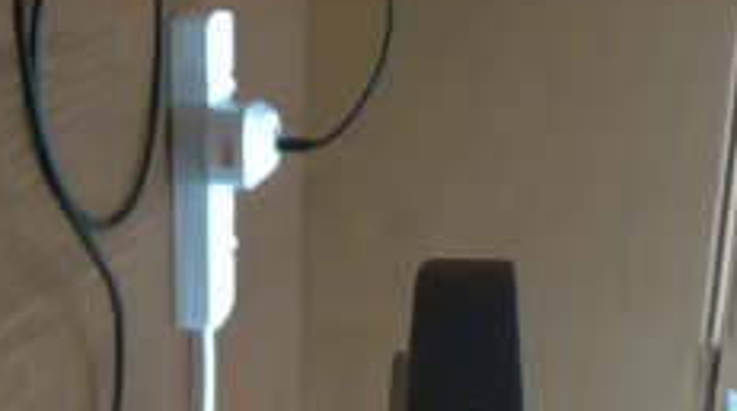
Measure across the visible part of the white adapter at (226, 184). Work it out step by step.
Actual size ≈ 20.6 cm
Endpoints: (223, 10), (229, 313)
Size in the image = √((229 − 223)² + (313 − 10)²) = 303 px
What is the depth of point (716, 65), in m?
1.008
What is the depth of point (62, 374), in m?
0.506
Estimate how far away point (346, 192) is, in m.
1.061
